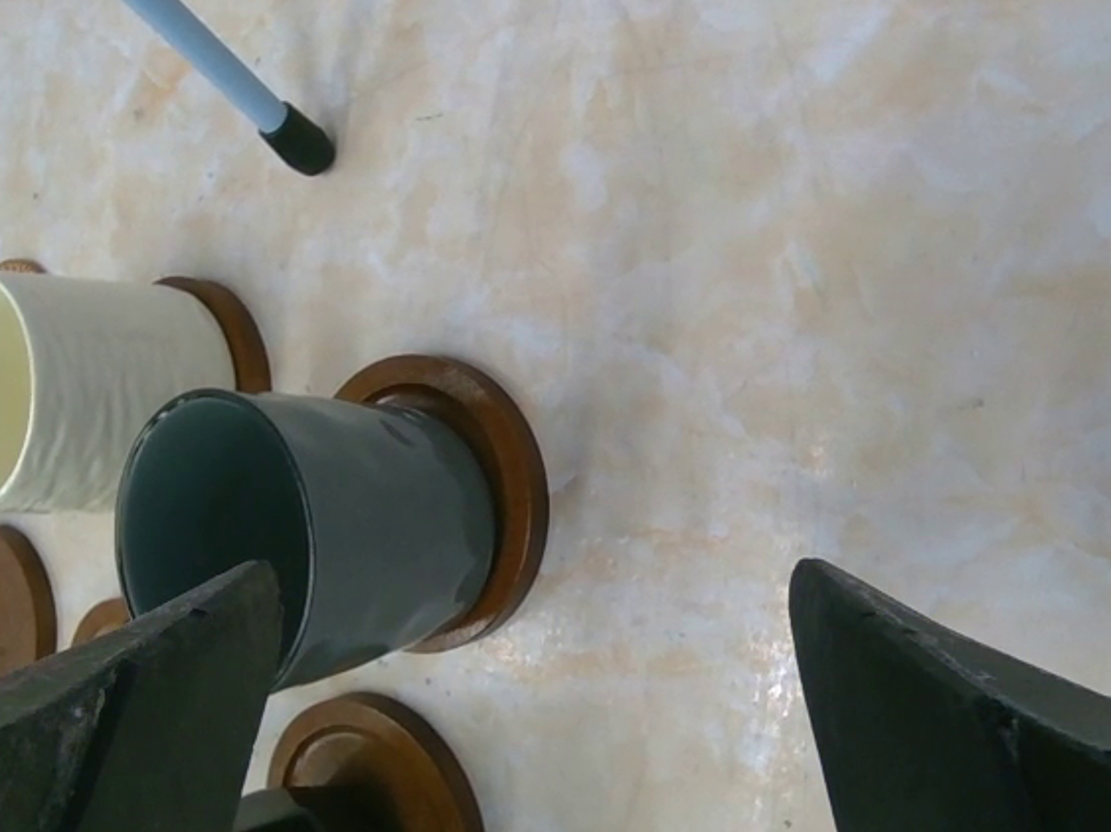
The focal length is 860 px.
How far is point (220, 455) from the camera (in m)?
0.272
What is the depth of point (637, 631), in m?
0.279
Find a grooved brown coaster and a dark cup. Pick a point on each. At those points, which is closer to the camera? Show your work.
Grooved brown coaster: at (435, 386), depth ≈ 30.5 cm
Dark cup: at (325, 487), depth ≈ 22.5 cm
Comparison: 22.5 < 30.5
Closer to the camera: dark cup
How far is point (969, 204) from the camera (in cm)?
22.3
